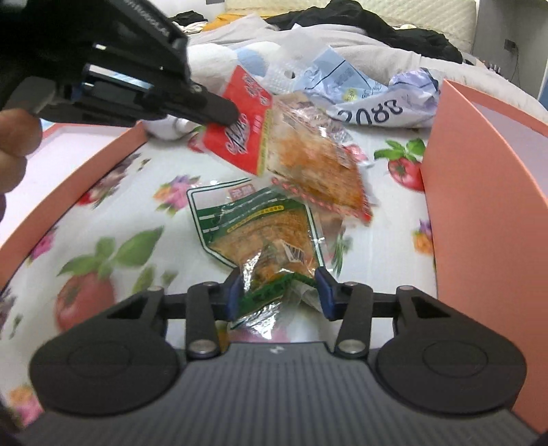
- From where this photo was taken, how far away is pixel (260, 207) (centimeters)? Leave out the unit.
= 18.8
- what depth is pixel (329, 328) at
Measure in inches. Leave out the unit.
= 6.1
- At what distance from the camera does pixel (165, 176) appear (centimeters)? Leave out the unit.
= 27.6
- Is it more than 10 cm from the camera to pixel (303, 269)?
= yes
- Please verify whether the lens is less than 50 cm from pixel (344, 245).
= yes
